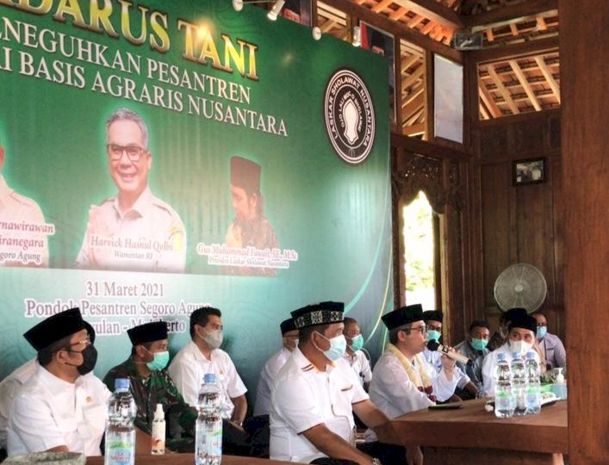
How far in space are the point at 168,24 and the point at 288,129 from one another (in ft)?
4.94

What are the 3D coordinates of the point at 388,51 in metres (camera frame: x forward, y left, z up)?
(9.77, -0.90, 1.94)

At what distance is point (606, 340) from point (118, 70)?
14.9ft

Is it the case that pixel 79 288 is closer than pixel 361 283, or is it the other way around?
pixel 79 288

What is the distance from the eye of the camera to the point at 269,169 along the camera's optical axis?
24.1 ft

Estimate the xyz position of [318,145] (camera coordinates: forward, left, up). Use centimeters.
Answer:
(795, -12, 76)

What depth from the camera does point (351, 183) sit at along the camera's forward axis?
8.30 meters

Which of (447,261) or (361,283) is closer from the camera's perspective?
(361,283)

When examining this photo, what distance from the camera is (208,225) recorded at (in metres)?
6.75

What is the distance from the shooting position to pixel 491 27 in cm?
1120

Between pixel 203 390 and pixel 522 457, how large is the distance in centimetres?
178

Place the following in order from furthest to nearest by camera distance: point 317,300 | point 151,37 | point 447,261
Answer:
point 447,261 → point 317,300 → point 151,37

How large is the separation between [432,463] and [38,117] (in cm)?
313

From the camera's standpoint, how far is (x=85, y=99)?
19.2ft

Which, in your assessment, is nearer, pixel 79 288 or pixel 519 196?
pixel 79 288

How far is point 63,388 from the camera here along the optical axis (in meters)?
3.72

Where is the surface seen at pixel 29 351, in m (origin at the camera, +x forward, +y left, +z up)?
(5.33, 1.60, -0.70)

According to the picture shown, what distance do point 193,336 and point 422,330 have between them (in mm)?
1862

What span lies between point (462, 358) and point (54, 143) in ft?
9.38

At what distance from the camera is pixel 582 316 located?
228 centimetres

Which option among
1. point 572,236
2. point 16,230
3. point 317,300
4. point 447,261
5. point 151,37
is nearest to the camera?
point 572,236

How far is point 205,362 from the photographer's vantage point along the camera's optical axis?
6234 mm

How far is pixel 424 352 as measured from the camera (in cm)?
770
